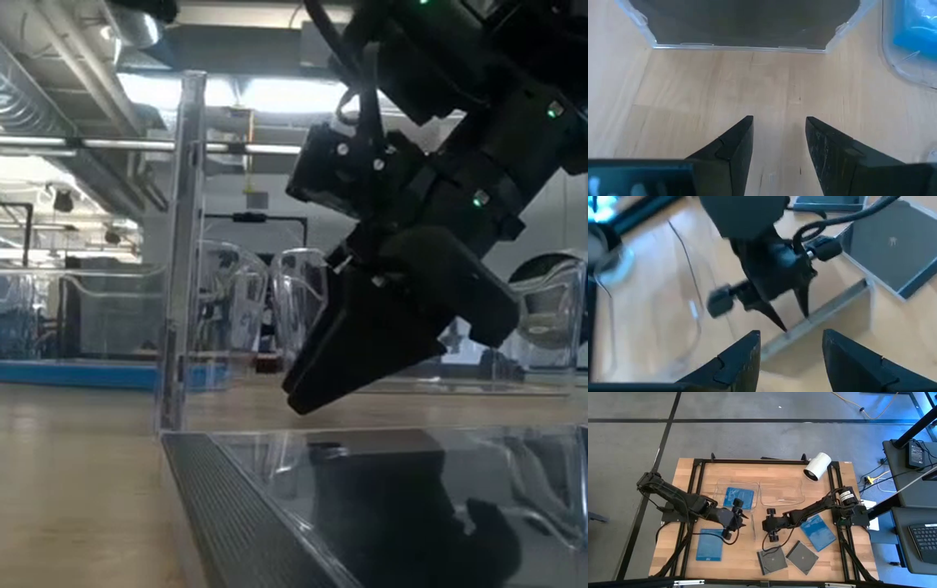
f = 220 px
Depth to the spot at x=698, y=342, please. Measure in metres. 0.398
how far is it the spot at x=591, y=362 to the spot at x=698, y=342
Measure in metres. 0.291
How much distance lies between the spot at x=765, y=319 and the spot at x=852, y=279, point to point in metres? 0.147
